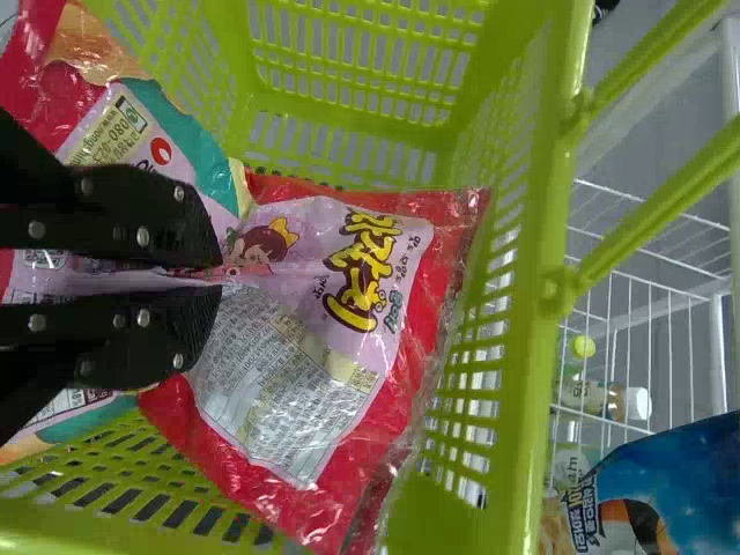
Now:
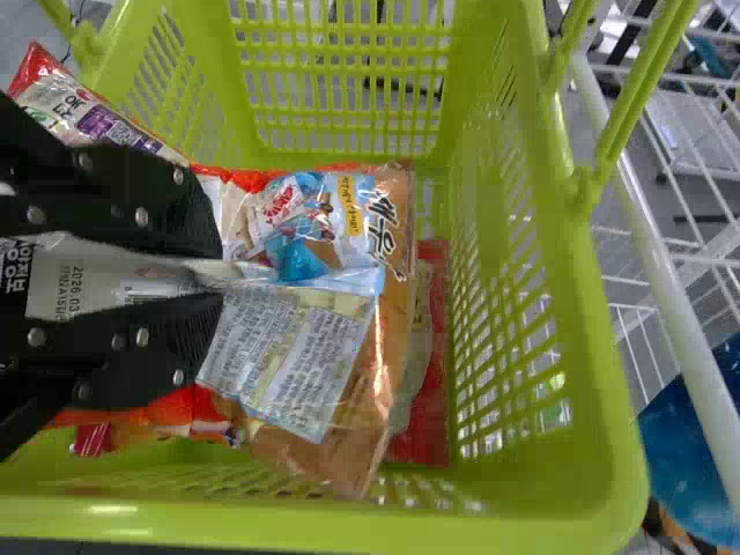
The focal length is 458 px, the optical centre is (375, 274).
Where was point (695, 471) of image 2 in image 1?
[703, 507]
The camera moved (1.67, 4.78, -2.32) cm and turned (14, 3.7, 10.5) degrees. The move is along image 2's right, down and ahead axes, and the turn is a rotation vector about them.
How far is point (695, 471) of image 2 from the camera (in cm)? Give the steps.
Same point in image 1: (703, 507)
Lens distortion: small
With the camera's turn undone = (703, 507) rotated by (-14, -3.7, -10.5) degrees = (756, 580)
Parallax in y = 580 − 471 = 109 px
Pixels from centre = 580 − 274 = 306 px
Depth = (focal length × move down − pixels from centre × move ahead) ÷ parallax = (458 × 4.78 − 306 × (-2.32)) ÷ 109 = (2189.24 − (-709.92)) ÷ 109 = 2899.16 ÷ 109 = 26.6 cm
